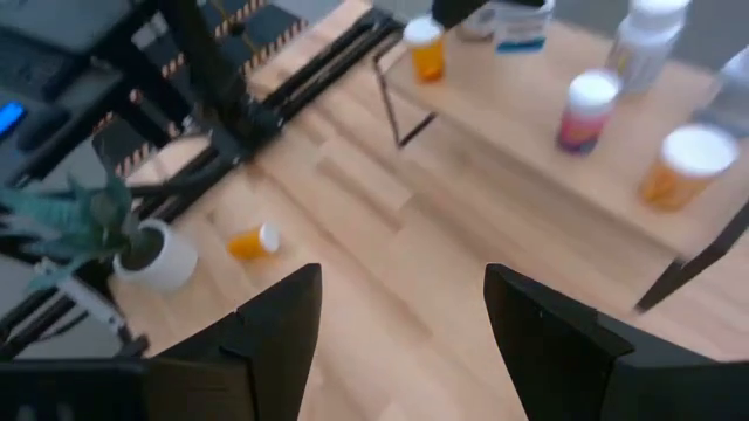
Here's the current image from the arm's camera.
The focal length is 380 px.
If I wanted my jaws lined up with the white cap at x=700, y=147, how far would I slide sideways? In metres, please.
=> It's 0.245 m to the right.
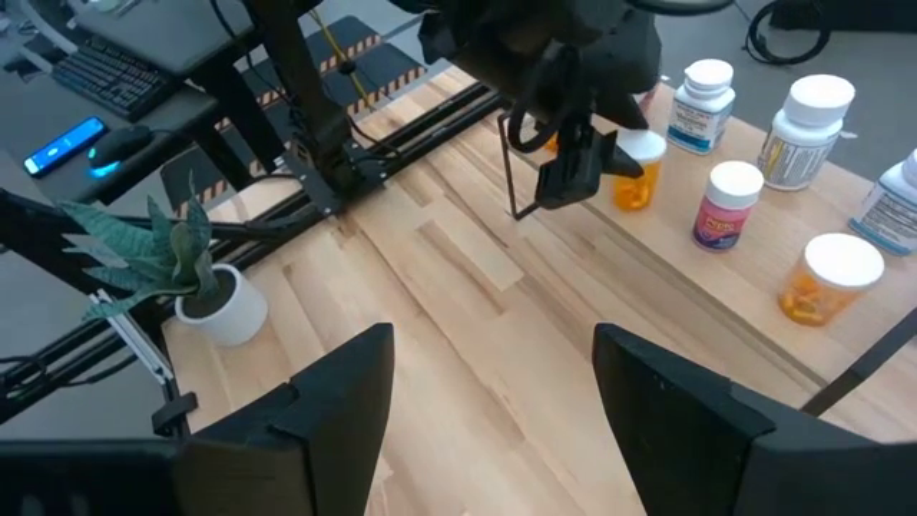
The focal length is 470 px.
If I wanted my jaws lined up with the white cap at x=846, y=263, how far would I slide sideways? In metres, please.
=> It's 0.262 m to the right.
